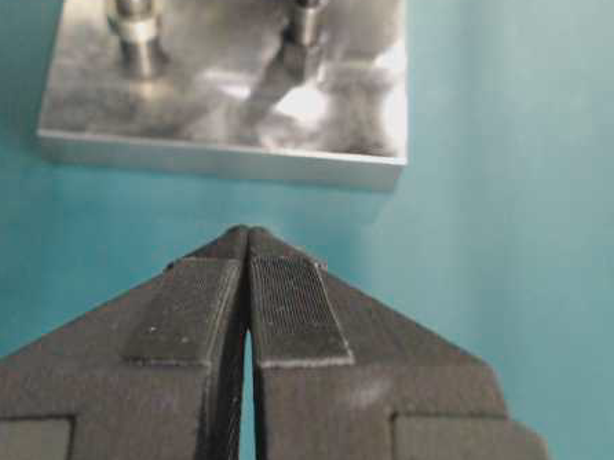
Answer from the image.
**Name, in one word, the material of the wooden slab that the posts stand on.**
Metal

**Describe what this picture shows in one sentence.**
A dark two-fingered gripper points toward a shiny metal block with two upright metal posts, resting on a blue-green surface.

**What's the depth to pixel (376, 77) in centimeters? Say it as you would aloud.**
Thirty-three centimetres.

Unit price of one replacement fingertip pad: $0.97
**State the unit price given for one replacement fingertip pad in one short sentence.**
The unit price is $0.97.

